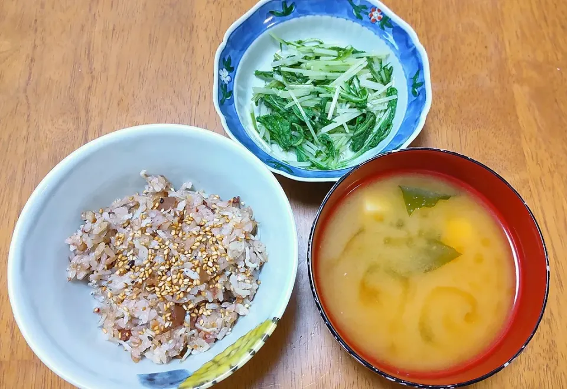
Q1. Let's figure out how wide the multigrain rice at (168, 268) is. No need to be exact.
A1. Roughly 9 cm

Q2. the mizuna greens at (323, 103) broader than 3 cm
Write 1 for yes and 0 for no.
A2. 1

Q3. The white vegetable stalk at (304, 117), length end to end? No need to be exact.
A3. Roughly 3 cm

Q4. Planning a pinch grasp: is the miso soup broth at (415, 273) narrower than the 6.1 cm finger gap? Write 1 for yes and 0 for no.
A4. 0

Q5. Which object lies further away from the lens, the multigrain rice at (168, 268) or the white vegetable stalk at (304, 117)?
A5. The white vegetable stalk

